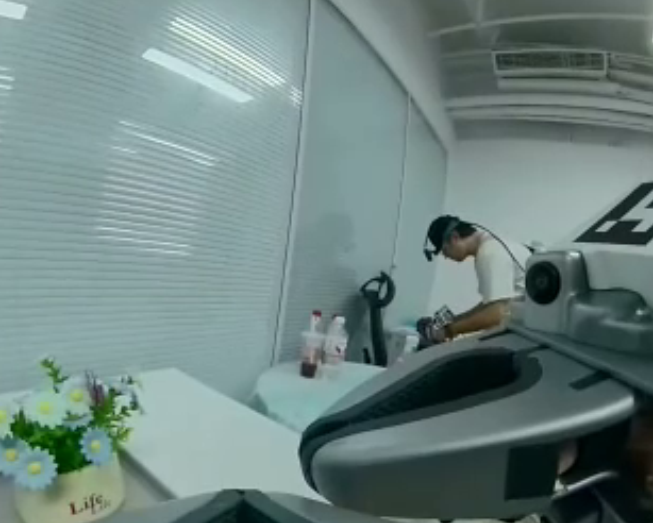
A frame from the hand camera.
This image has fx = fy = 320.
> Depth reading at pixel 286,402 in mm?
Pixel 286,402 sits about 833 millimeters away.
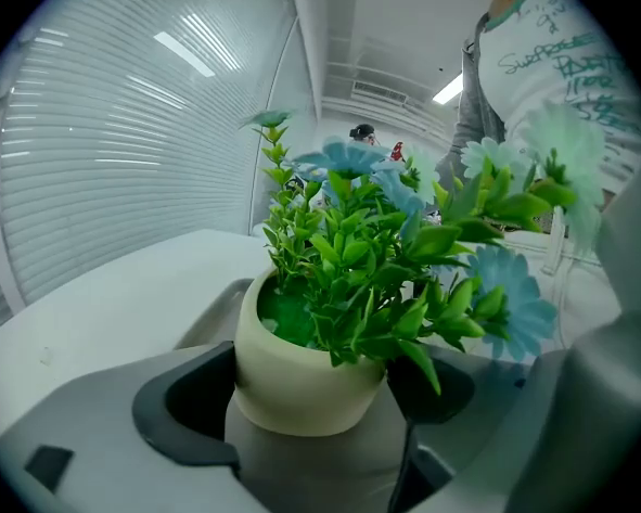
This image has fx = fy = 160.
> Depth reading at pixel 307,120 in mm?
Pixel 307,120 sits about 1894 millimeters away.
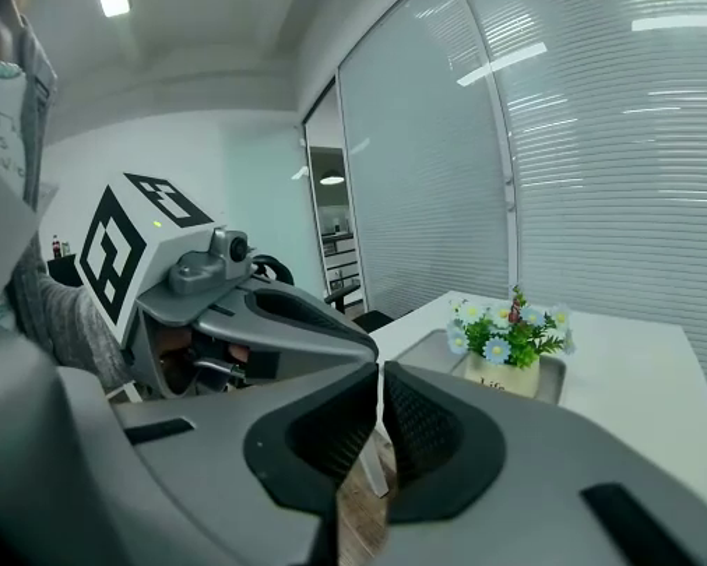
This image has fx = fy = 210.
> Depth reading at pixel 305,201 in mm?
Pixel 305,201 sits about 2265 millimeters away.
